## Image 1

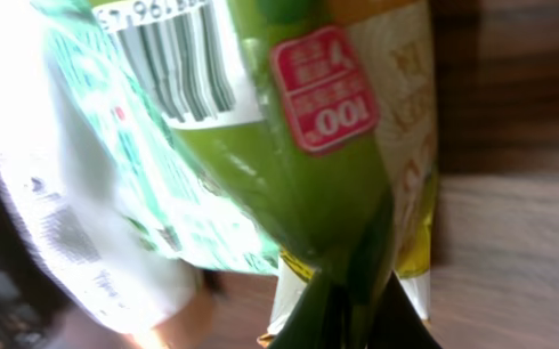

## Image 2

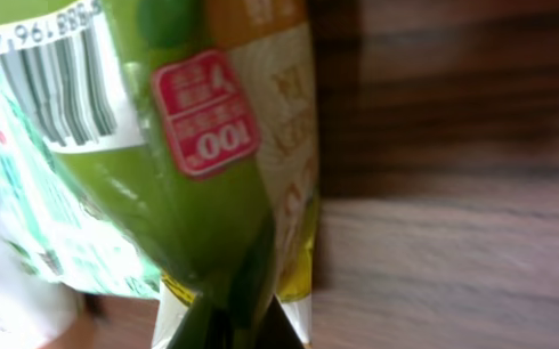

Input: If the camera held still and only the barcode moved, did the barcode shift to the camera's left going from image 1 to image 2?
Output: yes
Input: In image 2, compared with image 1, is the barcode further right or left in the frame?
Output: left
